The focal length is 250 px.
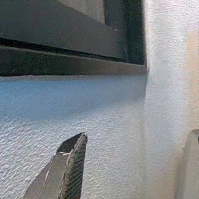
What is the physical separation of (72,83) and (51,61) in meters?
0.097

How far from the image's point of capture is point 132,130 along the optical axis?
0.616 m

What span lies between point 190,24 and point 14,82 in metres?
0.555

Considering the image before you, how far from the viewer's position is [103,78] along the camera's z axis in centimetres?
47.5

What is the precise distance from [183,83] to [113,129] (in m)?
0.301

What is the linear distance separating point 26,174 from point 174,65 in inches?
21.58

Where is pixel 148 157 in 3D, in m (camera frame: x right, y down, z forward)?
(0.145, 0.171, 0.726)

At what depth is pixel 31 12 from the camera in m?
0.274

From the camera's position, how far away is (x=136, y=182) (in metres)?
0.620

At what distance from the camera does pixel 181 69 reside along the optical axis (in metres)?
0.688

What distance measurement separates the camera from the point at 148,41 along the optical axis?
2.304 feet

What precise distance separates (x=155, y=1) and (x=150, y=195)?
548 mm

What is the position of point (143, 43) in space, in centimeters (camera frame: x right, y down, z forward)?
(11.9, -15.1, 67.4)

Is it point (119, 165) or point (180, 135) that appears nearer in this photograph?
point (119, 165)

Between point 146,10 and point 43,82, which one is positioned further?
point 146,10

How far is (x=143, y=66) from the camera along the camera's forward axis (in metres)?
0.645

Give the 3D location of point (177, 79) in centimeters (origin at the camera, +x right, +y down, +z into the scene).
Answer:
(21.9, -5.8, 70.0)

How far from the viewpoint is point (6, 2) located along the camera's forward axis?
0.782ft

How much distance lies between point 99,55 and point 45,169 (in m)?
0.384

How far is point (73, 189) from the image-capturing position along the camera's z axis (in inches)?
3.35

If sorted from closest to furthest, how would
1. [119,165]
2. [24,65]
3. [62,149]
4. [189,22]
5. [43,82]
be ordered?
1. [62,149]
2. [24,65]
3. [43,82]
4. [119,165]
5. [189,22]

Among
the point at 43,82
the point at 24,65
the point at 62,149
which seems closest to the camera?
the point at 62,149

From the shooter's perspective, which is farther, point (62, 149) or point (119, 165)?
point (119, 165)
